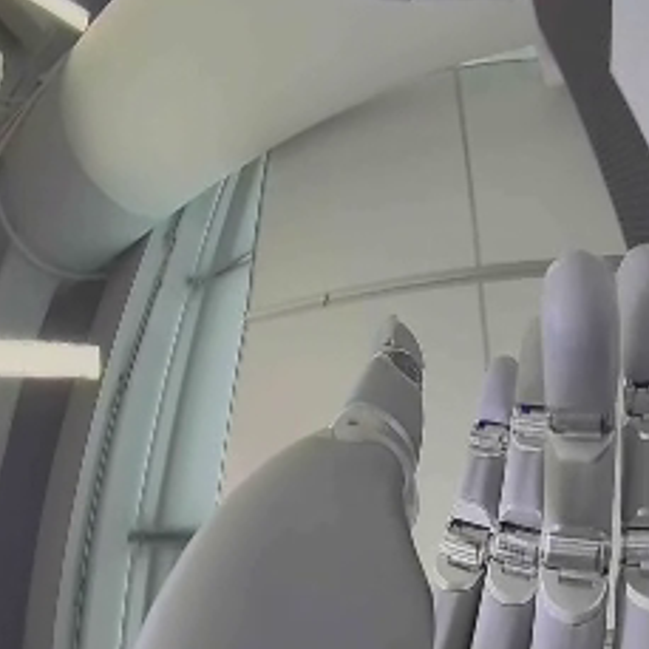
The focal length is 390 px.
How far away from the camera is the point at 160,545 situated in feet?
5.581

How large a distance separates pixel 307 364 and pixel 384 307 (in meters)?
0.291

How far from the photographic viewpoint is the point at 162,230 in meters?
2.197

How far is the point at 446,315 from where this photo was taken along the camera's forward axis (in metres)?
1.113

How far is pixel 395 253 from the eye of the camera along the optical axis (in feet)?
4.225

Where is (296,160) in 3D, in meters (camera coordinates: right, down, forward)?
(-0.137, -0.598, 1.754)

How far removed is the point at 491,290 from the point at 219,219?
1848 mm

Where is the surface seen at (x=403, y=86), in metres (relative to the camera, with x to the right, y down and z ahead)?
(0.311, -0.856, 1.628)

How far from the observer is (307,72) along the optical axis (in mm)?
1438

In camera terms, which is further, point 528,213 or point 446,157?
point 446,157

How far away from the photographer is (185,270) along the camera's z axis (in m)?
2.340

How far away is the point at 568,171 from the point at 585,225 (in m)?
0.193

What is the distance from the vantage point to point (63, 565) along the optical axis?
1.367 metres

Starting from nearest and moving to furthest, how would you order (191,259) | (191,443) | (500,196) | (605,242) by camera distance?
1. (605,242)
2. (500,196)
3. (191,443)
4. (191,259)

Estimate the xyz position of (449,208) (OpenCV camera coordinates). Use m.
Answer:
(0.403, -0.327, 1.261)

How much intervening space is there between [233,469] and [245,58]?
1174 mm

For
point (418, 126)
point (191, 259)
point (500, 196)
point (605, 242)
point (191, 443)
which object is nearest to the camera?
point (605, 242)

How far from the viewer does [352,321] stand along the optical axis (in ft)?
4.142

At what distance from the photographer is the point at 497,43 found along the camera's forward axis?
1243mm

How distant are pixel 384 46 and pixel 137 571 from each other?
83.81 inches

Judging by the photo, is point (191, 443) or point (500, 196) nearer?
point (500, 196)

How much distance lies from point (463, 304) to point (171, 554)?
155.6cm

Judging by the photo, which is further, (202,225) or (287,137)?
(202,225)
